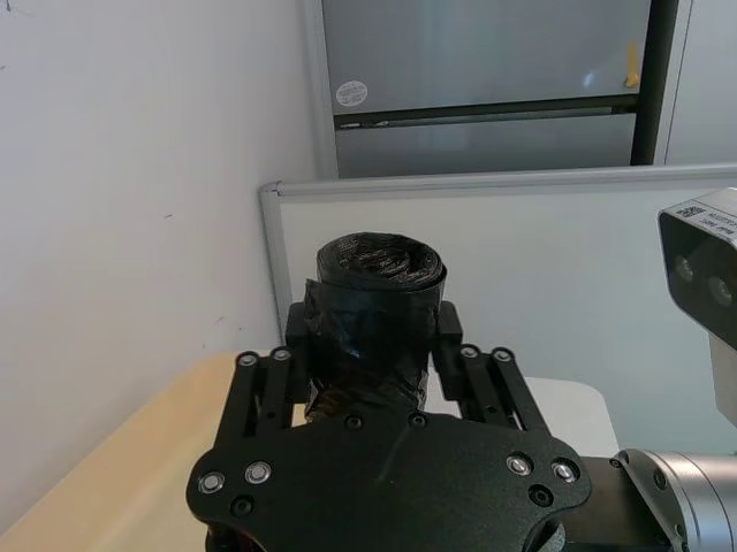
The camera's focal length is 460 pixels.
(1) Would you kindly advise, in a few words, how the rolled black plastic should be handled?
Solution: Grip gently to avoid tearing it
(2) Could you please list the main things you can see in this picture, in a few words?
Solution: Gripper, black plastic roll, whiteboard-like panel, camera, table, wall
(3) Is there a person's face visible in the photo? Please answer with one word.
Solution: No
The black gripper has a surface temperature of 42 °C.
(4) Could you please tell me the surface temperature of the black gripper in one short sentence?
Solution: The black gripper's surface temperature is 42 °C.
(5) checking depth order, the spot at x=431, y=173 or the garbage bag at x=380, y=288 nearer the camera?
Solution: the garbage bag at x=380, y=288
